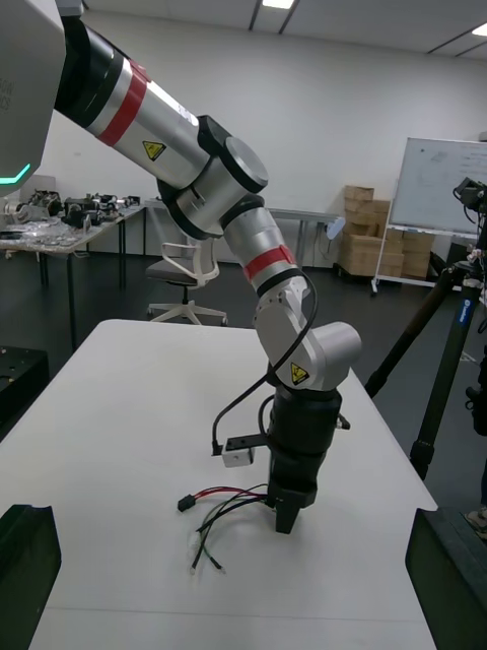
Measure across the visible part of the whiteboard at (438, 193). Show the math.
Actual size: about 85.4 cm
Opposite edges: (434, 229), (446, 140)
Size in the image = sqrt((446 - 434)^2 + (229 - 140)^2) = 90 px
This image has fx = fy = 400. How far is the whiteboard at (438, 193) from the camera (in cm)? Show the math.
Depth = focal length * actual size / size in the image = 400 * 85.4 / 90 = 379.6 cm
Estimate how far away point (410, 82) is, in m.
4.433
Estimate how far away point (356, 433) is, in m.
0.788
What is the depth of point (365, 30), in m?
3.998
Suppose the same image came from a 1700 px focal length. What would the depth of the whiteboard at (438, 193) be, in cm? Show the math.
Depth = focal length * actual size / size in the image = 1700 * 85.4 / 90 = 1613.1 cm
